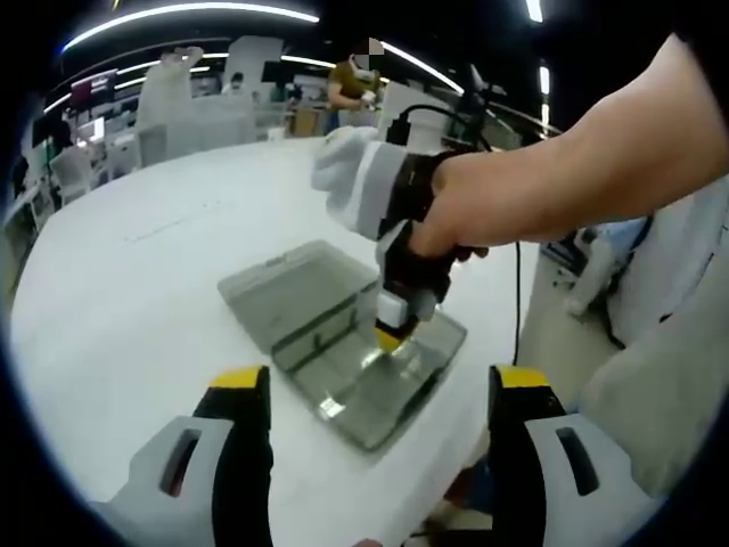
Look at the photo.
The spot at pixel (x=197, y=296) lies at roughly 9.7 inches from the camera.
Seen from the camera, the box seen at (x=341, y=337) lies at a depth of 10.1 inches.
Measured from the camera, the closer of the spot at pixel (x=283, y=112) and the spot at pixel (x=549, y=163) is the spot at pixel (x=549, y=163).
